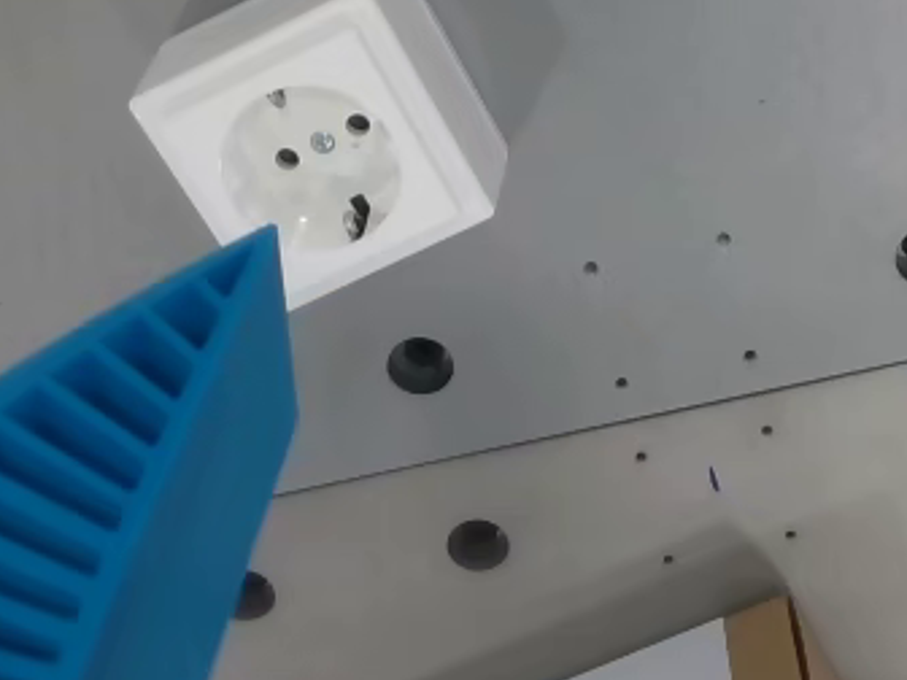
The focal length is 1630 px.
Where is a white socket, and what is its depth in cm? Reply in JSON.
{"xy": [317, 111], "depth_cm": 37.5}
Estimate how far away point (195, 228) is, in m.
0.427
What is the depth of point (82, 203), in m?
0.424
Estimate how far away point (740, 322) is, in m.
0.442
